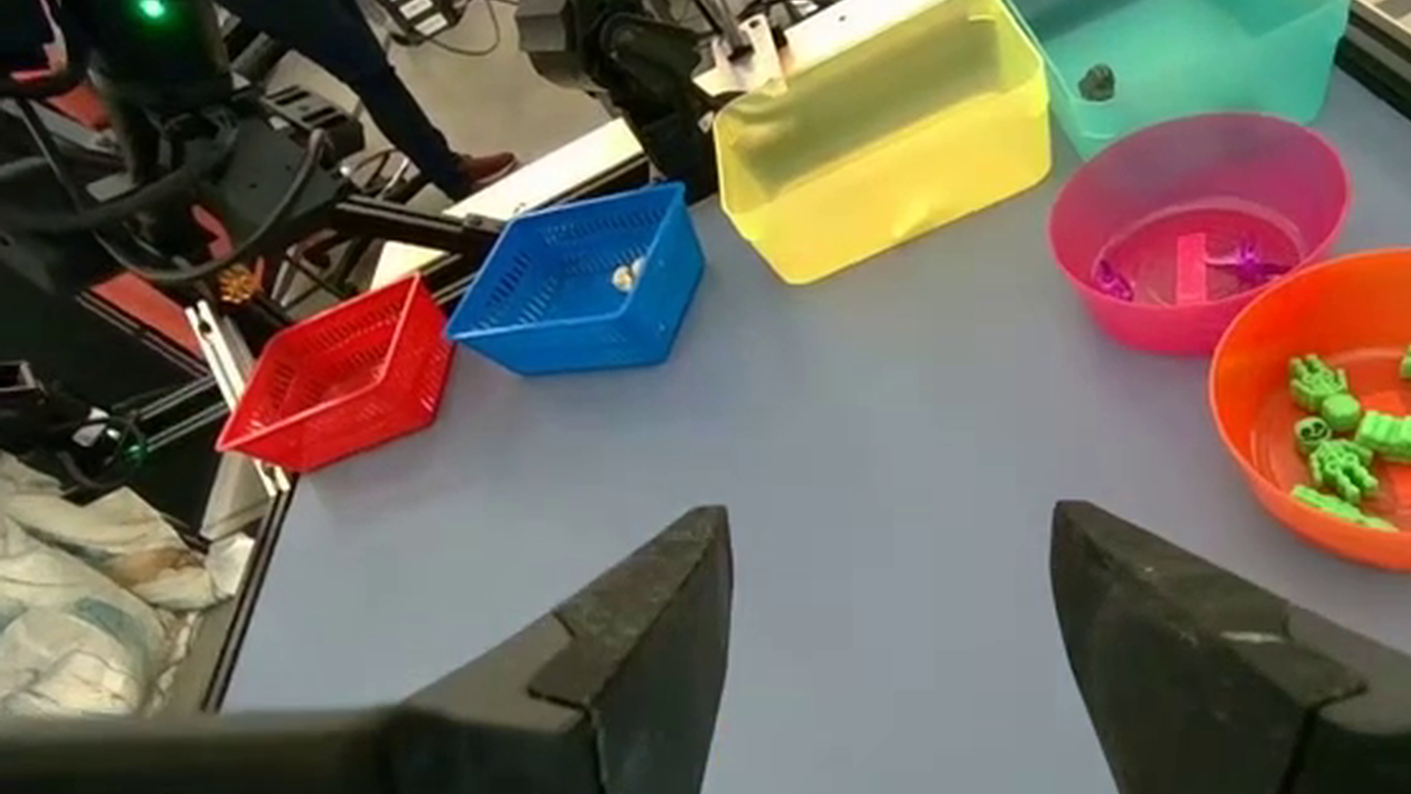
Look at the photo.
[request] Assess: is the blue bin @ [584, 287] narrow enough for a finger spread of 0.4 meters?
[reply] yep
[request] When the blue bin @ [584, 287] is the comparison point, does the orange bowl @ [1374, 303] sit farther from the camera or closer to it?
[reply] closer
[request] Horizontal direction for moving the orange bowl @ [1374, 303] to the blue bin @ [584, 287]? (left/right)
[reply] left
